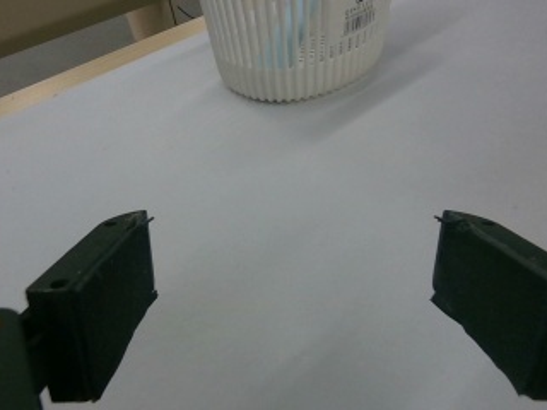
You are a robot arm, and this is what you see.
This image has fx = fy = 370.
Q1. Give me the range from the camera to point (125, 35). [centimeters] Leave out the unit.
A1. 219.2

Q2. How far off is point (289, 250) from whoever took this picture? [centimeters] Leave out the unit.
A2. 20.5

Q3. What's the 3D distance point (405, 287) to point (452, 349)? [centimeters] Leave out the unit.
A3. 3.3

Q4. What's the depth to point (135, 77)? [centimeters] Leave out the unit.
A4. 36.0

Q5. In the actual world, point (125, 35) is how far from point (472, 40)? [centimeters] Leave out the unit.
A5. 229.6

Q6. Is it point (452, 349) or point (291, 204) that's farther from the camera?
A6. point (291, 204)

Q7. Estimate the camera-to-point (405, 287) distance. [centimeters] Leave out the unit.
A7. 18.4

